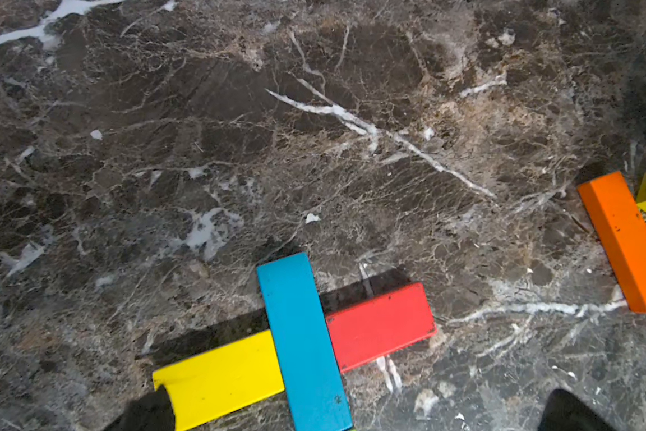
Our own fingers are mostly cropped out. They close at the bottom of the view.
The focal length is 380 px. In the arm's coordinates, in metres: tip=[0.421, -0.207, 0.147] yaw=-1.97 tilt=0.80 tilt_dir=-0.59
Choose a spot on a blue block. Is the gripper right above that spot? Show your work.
Blue block: pixel (304, 353)
Where the gripper would land: (309, 363)
Offset right in the picture ~ -0.003 m
Offset up in the picture ~ 0.004 m
Picture right, in the arm's axes = (cos(yaw), sin(yaw)) = (cos(-1.97), sin(-1.97)) = (-0.389, -0.921)
Picture up, in the arm's axes = (-sin(yaw), cos(yaw)) = (0.921, -0.389)
Move = offset right * picture right + offset up * picture up = -0.003 * (-0.389, -0.921) + 0.004 * (0.921, -0.389) = (0.005, 0.001) m
Target = tip + move = (0.421, -0.207) + (0.005, 0.001) = (0.426, -0.206) m
Distance to move = sqrt(0.005**2 + 0.001**2) = 0.005 m
Lined up (within 0.02 m)? 0.005 < 0.02, so yes
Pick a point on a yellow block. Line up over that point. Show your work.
Yellow block: pixel (218, 381)
Where the gripper would land: (309, 363)
Offset right in the picture ~ -0.046 m
Offset up in the picture ~ -0.007 m
Picture right, in the arm's axes = (cos(yaw), sin(yaw)) = (cos(-1.97), sin(-1.97)) = (-0.389, -0.921)
Picture up, in the arm's axes = (-sin(yaw), cos(yaw)) = (0.921, -0.389)
Move = offset right * picture right + offset up * picture up = -0.046 * (-0.389, -0.921) + (-0.007) * (0.921, -0.389) = (0.011, 0.045) m
Target = tip + move = (0.421, -0.207) + (0.011, 0.045) = (0.432, -0.162) m
Distance to move = sqrt(0.011**2 + 0.045**2) = 0.046 m
Lined up before moving (within 0.02 m)? 0.046 >= 0.02, so no
